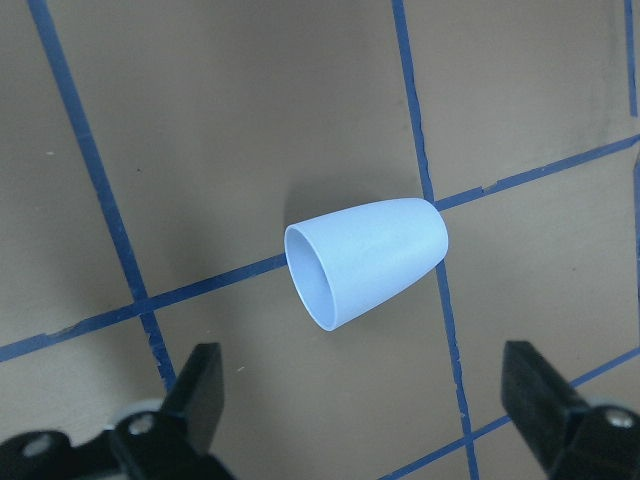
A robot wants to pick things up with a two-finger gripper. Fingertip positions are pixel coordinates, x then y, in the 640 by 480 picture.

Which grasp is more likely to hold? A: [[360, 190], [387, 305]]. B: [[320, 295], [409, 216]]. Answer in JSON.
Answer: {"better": "A", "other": "too_narrow"}

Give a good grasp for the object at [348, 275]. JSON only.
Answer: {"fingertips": [[361, 191], [384, 308]]}

